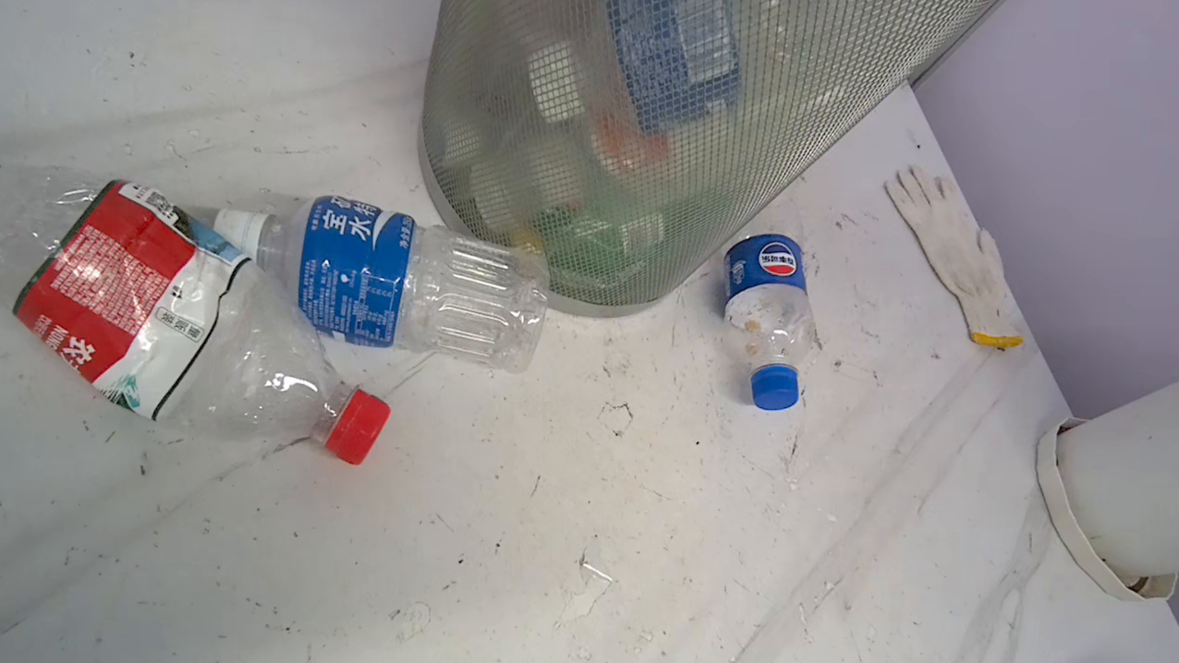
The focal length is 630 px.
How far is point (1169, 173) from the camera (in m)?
0.633
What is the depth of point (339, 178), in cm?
37.4
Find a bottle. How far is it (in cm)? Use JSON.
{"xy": [764, 261], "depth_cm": 43.8}
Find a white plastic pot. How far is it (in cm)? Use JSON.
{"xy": [1176, 504], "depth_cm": 48.9}
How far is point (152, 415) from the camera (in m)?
0.270
